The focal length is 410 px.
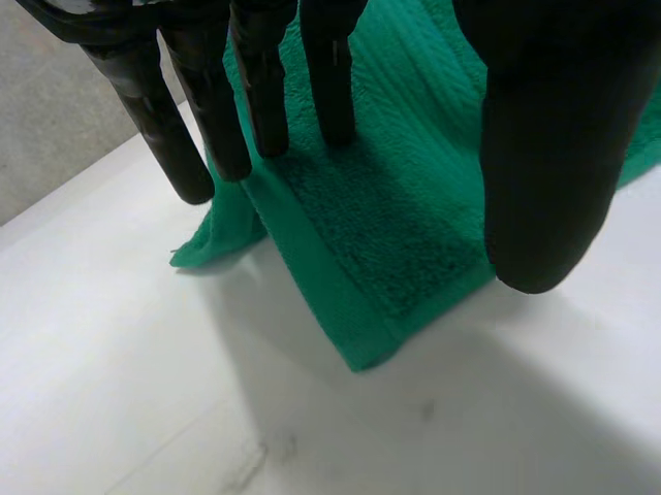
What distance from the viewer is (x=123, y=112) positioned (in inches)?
22.16

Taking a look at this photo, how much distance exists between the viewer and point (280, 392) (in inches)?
5.17

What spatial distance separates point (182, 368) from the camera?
15.9 centimetres

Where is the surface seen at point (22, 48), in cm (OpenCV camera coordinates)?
(-37.4, -24.5, 48.7)

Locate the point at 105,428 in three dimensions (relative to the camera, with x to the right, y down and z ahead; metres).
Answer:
(-0.087, 0.069, 0.155)

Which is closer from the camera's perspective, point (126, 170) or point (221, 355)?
point (221, 355)

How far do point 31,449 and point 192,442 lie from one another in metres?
0.090

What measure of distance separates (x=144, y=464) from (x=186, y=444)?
17mm

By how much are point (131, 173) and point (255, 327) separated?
1.045 ft

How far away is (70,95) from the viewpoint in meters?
0.527

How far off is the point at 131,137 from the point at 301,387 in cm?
56.5

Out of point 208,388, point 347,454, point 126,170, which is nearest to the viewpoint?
point 347,454

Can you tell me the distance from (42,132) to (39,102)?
0.037m

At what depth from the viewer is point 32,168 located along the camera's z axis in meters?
0.540

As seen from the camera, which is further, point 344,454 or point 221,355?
point 221,355

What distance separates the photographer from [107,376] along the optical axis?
17.8 cm

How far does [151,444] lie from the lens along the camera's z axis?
0.139m

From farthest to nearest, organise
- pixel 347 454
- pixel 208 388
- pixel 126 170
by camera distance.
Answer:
1. pixel 126 170
2. pixel 208 388
3. pixel 347 454

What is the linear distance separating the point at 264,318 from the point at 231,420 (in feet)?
0.130

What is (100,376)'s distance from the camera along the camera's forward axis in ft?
0.592

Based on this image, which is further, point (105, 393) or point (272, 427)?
point (105, 393)

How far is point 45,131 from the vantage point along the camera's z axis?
53.0cm

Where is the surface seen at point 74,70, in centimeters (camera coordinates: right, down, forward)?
(-33.1, -23.3, 51.8)
